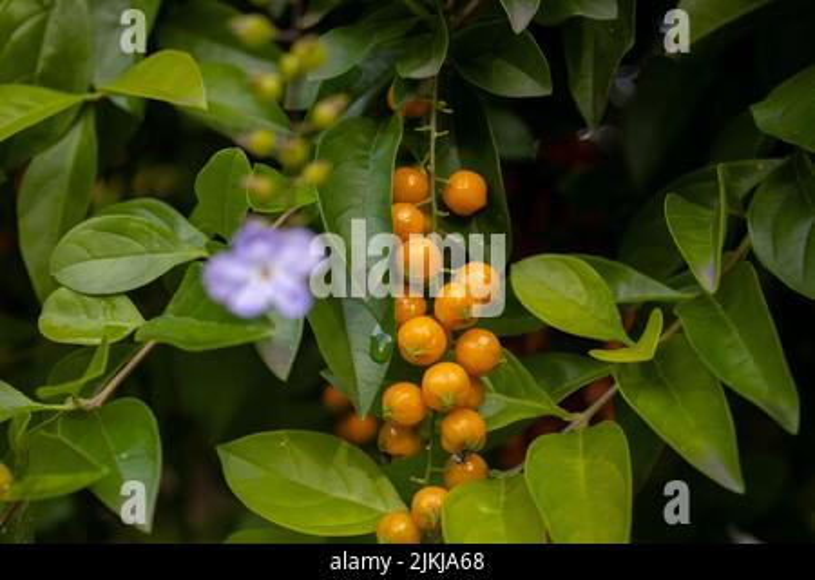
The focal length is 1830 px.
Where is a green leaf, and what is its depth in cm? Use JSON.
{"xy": [55, 198], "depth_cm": 36.9}
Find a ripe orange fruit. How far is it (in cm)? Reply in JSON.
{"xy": [444, 386], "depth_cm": 31.3}
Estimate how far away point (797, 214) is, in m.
0.331
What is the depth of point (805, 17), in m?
0.379
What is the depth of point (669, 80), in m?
0.397
